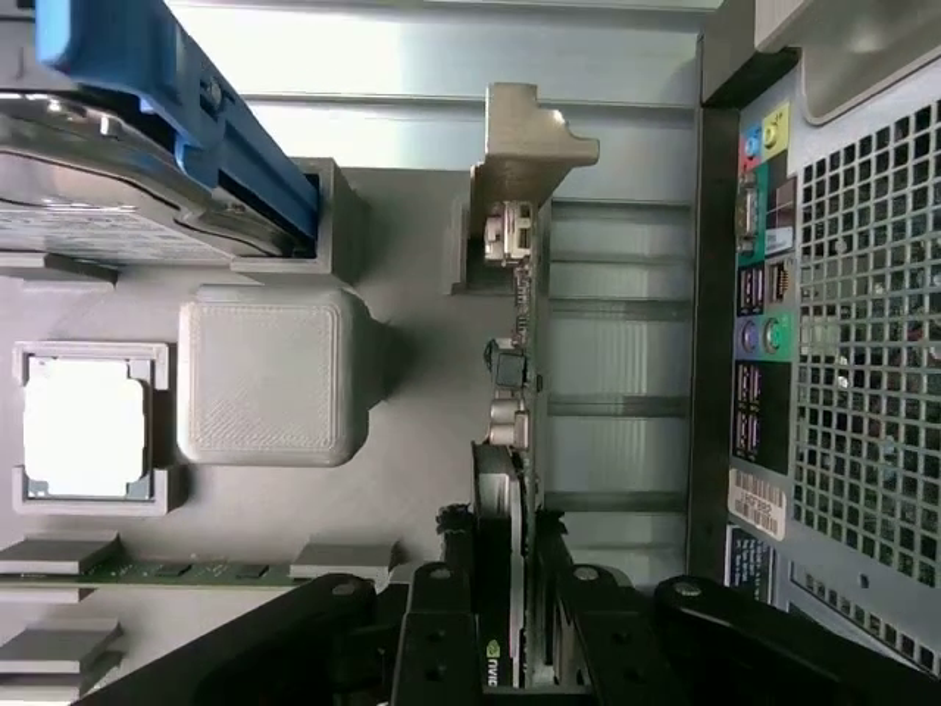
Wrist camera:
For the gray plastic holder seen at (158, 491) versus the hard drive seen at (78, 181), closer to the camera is the hard drive.
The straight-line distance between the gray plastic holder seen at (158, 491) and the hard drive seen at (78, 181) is 14.7cm.
